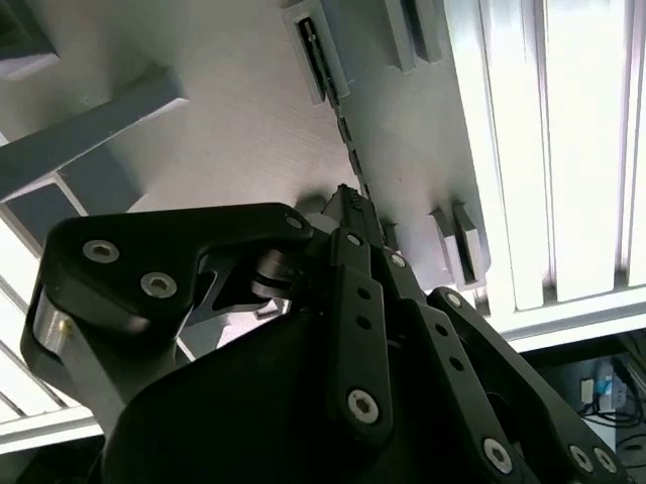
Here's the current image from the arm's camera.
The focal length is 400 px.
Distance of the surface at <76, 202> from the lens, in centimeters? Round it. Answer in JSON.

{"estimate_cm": 16}

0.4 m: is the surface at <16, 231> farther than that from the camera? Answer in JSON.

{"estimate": false}

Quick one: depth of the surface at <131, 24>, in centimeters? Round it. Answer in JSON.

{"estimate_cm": 16}

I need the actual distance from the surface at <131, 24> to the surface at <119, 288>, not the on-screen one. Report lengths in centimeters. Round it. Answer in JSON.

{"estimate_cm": 14}

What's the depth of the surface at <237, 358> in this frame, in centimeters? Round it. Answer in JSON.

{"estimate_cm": 7}

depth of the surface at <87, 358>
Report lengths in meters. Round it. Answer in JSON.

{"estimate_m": 0.07}

